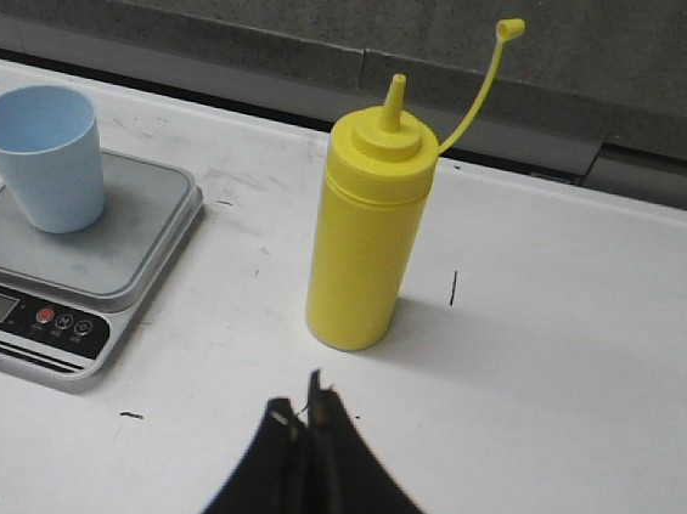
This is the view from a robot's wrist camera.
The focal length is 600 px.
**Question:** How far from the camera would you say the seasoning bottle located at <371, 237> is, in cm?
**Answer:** It's 34.3 cm away.

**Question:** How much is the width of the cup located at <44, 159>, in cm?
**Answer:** 6.9 cm or so.

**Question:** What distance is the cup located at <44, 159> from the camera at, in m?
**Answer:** It's about 0.374 m away.

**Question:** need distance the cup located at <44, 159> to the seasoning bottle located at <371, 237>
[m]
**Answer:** Close to 0.208 m.

